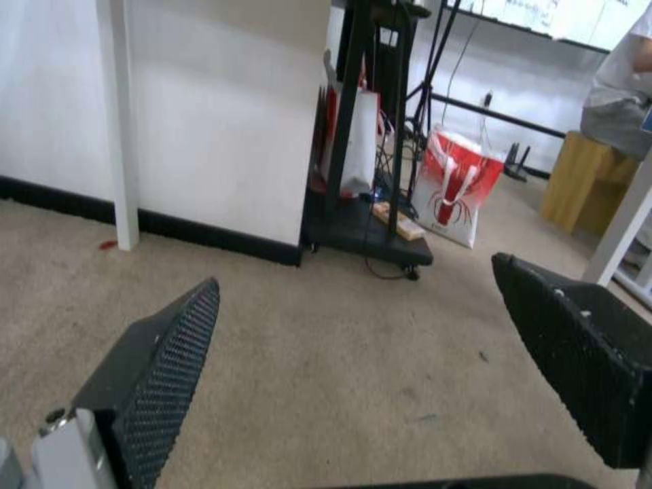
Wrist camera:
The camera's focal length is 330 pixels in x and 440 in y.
The bag at <458, 175> appears at a camera distance of 4 feet.
